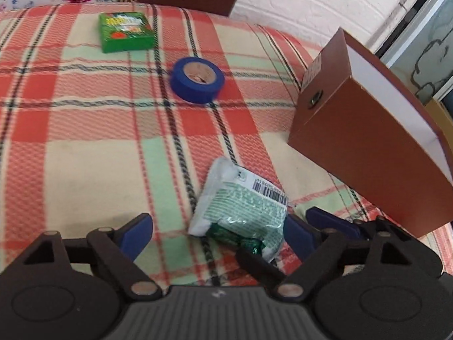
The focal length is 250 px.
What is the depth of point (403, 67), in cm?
68.5
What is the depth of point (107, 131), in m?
0.18
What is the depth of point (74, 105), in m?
0.18
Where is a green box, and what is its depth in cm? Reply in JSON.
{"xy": [123, 30], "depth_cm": 22.5}
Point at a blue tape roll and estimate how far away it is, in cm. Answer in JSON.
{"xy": [199, 92], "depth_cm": 22.6}
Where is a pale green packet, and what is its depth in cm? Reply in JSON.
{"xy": [245, 204], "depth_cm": 16.2}
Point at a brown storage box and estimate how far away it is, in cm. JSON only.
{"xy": [366, 130], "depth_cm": 19.6}
